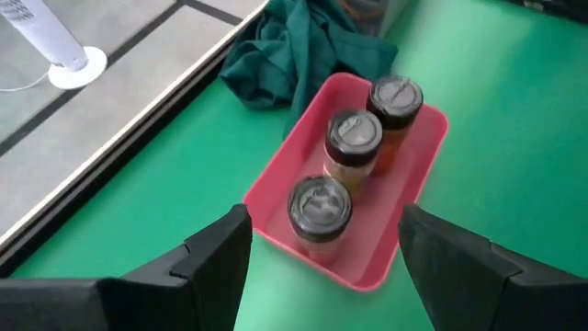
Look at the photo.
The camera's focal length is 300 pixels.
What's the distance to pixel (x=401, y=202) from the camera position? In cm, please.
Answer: Close to 29.9 cm.
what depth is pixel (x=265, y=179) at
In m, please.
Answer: 0.267 m.
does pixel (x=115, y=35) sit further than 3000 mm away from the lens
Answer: Nope.
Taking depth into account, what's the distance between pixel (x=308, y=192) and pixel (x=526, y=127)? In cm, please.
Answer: It comes to 31.0 cm.
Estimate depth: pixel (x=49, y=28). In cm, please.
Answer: Close to 139.2 cm.
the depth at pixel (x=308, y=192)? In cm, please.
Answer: 20.6 cm.
